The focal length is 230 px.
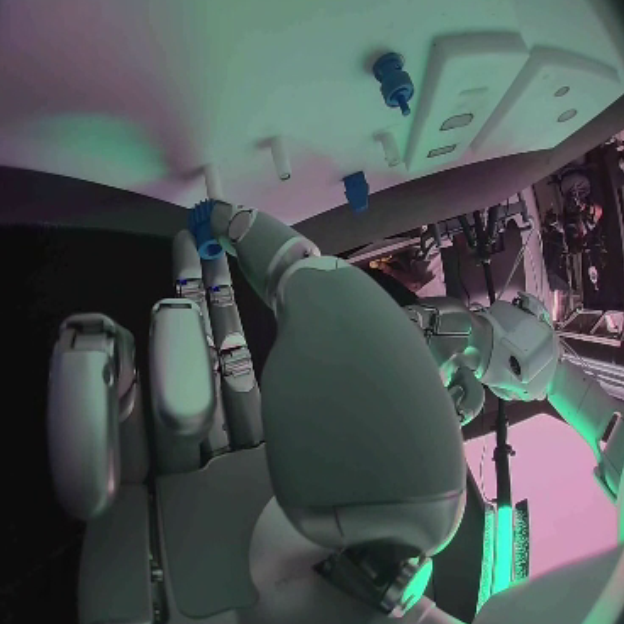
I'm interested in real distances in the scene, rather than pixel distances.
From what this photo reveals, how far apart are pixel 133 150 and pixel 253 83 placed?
59 mm

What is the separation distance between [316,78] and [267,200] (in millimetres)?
114

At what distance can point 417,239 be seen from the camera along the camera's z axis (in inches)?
56.23

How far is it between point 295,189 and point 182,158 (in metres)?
0.104

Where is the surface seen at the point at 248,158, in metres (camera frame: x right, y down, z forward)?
(-0.035, -0.073, 0.119)

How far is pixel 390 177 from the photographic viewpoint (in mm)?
208

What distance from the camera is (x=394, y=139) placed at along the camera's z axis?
13.7cm

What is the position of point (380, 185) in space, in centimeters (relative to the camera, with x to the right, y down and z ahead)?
(7.5, -10.5, 22.4)

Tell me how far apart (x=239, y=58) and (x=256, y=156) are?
0.208ft

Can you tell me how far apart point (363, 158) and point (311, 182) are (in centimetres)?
4.5

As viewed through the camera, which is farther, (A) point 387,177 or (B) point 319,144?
(A) point 387,177

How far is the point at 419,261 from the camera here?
58.95 inches

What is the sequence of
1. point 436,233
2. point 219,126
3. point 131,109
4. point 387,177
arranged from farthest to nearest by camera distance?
point 436,233 → point 387,177 → point 219,126 → point 131,109

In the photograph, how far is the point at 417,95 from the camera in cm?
10.0

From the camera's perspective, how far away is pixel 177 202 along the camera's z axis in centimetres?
12.8

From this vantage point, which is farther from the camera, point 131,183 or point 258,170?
point 258,170

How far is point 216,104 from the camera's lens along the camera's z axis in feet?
0.241

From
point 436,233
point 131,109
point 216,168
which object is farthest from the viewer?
point 436,233

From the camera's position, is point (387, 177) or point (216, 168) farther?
point (387, 177)

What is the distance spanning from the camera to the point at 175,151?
0.286 feet

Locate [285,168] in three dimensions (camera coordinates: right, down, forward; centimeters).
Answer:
(-1.3, -6.2, 11.4)

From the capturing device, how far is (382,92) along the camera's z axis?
3.25 inches

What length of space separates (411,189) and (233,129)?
24.7 centimetres
